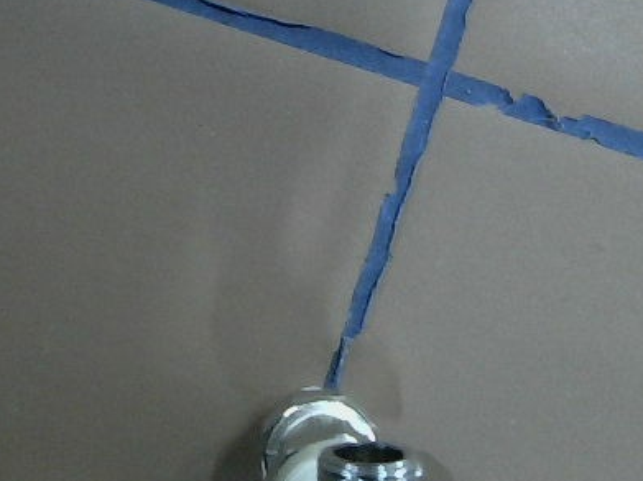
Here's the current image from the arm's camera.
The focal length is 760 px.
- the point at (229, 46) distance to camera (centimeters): 28.8
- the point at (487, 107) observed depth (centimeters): 29.4
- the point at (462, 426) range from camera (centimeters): 29.9
